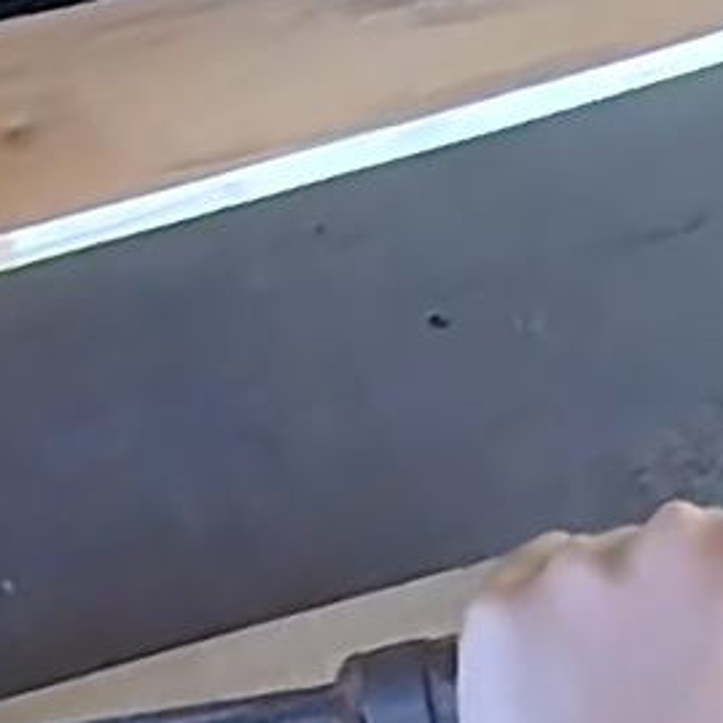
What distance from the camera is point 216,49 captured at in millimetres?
538

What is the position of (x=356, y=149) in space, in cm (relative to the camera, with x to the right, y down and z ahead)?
(-0.2, -7.1, 51.7)

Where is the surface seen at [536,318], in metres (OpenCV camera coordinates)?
(0.056, -0.014, 0.496)

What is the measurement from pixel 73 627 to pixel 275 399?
9.4cm

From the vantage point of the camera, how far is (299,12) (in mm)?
558

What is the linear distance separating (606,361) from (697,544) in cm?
18.3

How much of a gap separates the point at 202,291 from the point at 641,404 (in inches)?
5.51

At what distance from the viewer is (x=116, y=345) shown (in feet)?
1.550

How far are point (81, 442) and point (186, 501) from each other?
3.6 cm

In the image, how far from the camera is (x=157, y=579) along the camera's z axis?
0.424 meters

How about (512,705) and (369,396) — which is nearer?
(512,705)

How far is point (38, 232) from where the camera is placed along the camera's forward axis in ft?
1.595

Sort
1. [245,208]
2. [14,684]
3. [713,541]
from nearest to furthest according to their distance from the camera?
1. [713,541]
2. [14,684]
3. [245,208]

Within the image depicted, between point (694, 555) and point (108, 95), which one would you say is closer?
point (694, 555)

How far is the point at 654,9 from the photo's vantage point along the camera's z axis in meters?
0.576

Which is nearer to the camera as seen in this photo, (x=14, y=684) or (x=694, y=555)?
(x=694, y=555)

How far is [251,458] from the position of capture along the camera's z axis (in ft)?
1.491

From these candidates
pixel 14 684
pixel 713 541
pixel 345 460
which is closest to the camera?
pixel 713 541

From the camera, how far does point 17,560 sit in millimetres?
423

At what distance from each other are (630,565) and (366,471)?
153mm

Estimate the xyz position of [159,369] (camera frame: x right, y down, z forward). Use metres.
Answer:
(-0.060, 0.002, 0.470)

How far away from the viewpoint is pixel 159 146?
506mm

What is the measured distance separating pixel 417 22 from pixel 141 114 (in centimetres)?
11.8
